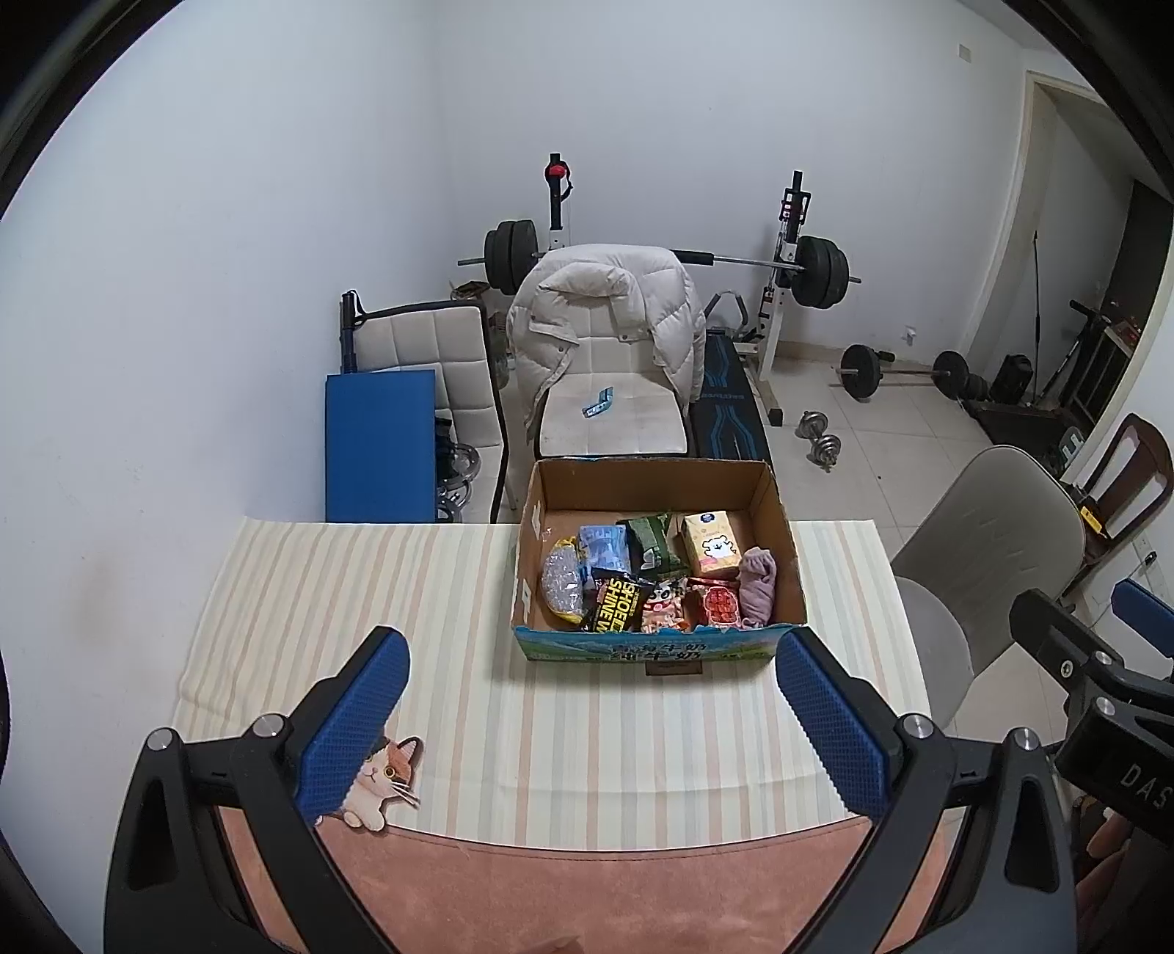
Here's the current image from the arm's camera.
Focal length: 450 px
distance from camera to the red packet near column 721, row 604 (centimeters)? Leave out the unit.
54.5
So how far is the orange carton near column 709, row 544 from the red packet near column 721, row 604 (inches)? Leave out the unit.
3.4
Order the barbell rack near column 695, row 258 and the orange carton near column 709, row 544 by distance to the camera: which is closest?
orange carton
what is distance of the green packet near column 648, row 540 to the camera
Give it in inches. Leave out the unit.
23.8
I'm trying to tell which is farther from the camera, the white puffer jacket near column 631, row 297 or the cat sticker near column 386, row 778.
white puffer jacket
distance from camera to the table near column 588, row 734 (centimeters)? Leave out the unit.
48.2
